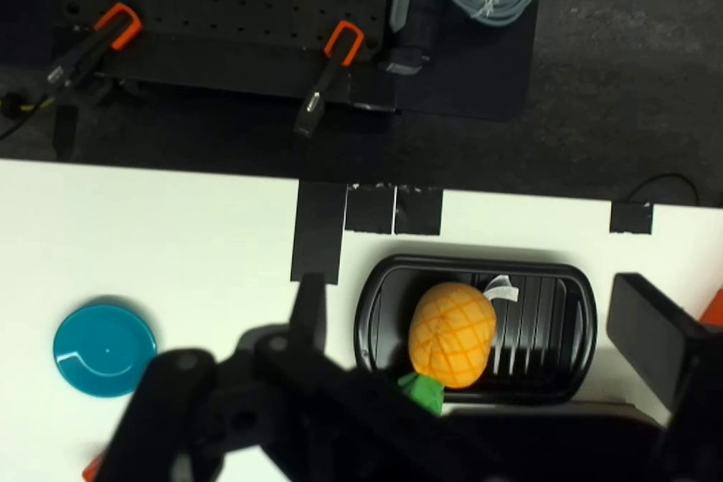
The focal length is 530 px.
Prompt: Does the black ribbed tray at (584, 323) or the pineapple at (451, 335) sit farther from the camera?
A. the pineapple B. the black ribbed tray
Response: B.

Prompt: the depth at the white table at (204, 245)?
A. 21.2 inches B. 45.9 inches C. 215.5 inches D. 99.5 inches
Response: A.

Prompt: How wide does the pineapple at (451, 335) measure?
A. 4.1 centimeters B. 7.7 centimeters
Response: B.

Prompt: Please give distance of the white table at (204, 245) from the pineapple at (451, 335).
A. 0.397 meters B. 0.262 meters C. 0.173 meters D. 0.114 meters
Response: B.

